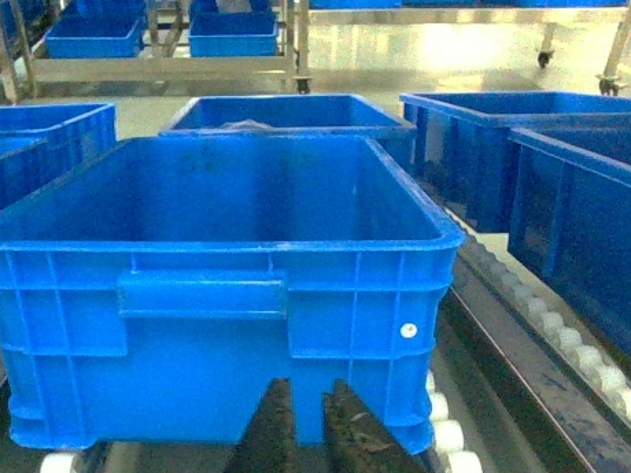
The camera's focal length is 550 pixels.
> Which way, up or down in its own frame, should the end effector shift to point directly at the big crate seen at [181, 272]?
It's down.
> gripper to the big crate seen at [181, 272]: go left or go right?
Should be left.
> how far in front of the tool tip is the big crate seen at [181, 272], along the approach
21.6 cm ahead.
